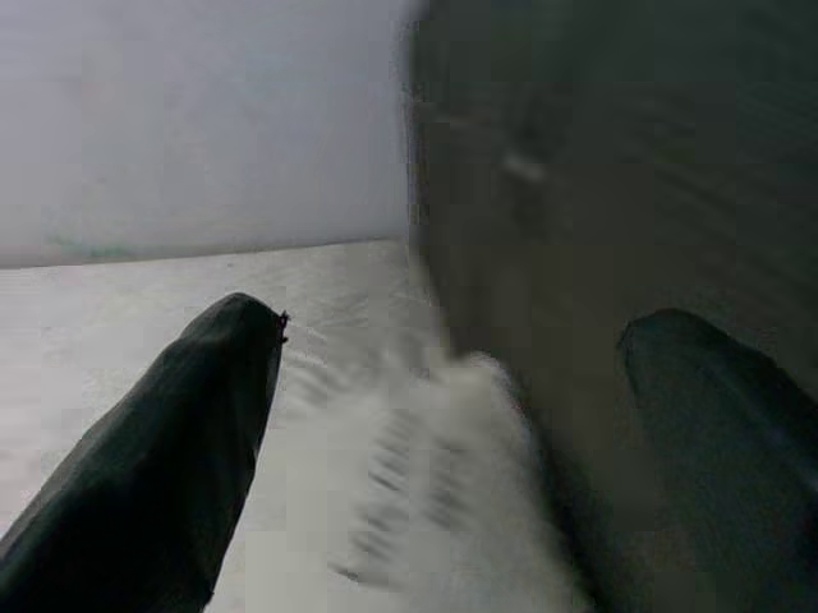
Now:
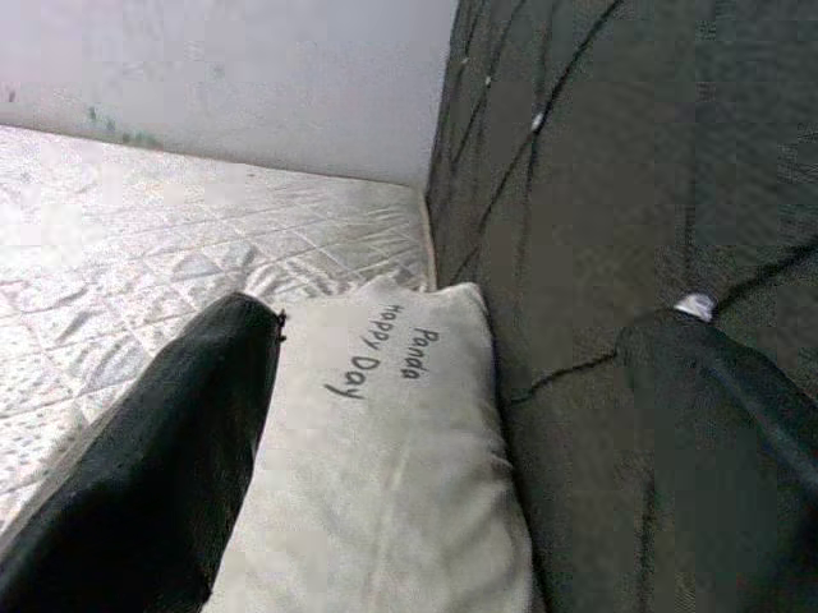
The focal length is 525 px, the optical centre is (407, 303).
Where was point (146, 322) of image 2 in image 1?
hidden
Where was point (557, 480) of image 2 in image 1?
out of view
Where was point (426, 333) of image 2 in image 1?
[441, 439]
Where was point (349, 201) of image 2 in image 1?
[334, 270]
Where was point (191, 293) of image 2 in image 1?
hidden
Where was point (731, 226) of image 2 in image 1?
out of view
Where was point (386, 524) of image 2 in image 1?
out of view
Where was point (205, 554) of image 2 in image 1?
on the gripper
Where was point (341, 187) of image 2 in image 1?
[323, 256]
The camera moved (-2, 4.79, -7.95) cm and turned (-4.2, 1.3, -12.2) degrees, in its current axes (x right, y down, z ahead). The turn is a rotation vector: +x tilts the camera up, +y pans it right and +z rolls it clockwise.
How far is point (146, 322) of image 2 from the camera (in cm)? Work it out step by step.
In image 1: hidden, so can't triangulate
Depth by eye ≈ 70.8 cm
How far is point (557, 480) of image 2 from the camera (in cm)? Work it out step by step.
In image 1: out of view, so can't triangulate
Depth by eye ≈ 33.9 cm
